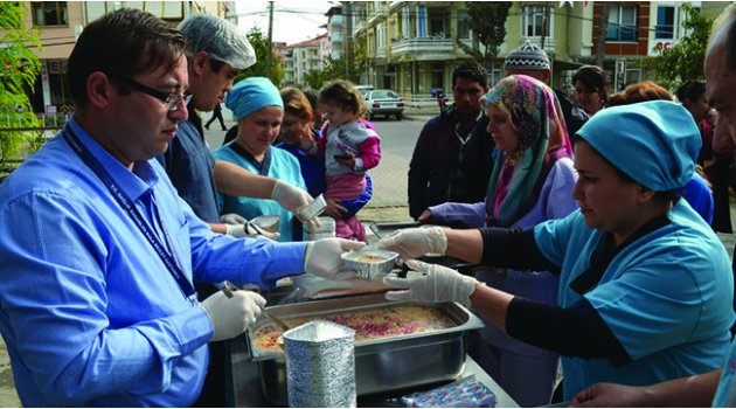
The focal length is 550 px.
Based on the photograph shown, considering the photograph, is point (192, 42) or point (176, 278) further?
point (192, 42)

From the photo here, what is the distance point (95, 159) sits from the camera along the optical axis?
1327 millimetres

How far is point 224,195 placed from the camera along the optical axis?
2.78m

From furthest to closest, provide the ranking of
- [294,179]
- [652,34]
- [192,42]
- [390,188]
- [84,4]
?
[652,34] → [84,4] → [390,188] → [294,179] → [192,42]

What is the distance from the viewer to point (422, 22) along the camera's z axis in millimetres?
31969

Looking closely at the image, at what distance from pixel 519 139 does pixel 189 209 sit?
142 cm

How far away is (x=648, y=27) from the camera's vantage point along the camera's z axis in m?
29.6

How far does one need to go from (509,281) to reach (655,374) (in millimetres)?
987

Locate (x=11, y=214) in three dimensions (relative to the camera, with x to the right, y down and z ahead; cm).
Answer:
(-73, 2, 112)

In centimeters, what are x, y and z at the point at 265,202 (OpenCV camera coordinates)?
(-53, -1, 281)

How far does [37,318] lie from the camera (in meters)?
1.06

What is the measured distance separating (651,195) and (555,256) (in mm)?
546

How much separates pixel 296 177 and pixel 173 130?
1.66m

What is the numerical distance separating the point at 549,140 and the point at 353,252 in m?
1.06

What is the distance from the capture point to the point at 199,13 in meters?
2.40

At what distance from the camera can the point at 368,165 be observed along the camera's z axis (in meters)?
4.05

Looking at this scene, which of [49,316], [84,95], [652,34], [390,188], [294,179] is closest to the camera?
[49,316]

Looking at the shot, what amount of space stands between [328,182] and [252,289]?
1902mm

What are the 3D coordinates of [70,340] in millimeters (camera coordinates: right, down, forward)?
(-583, 267, 1070)

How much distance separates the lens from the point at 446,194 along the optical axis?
150 inches

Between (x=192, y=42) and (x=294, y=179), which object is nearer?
(x=192, y=42)

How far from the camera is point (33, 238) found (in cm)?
110

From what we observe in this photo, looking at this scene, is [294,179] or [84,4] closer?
[294,179]
